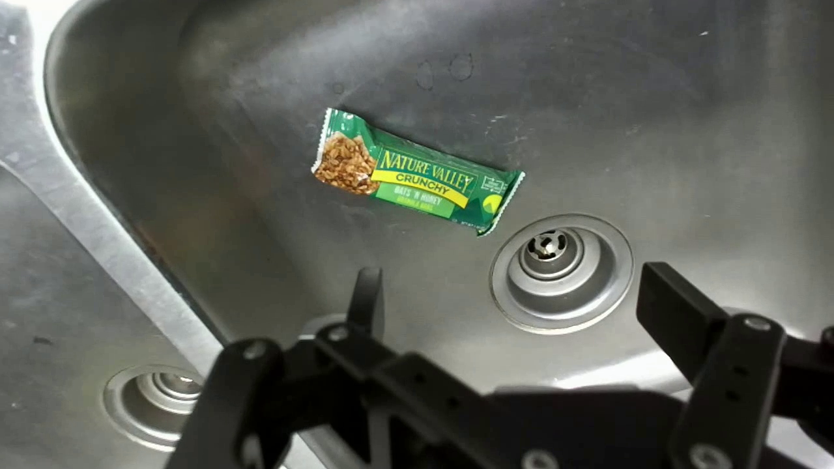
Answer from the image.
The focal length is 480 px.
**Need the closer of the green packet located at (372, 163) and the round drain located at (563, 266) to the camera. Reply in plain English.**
It's the green packet.

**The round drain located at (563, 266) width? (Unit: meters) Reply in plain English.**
The round drain located at (563, 266): about 0.114 m.

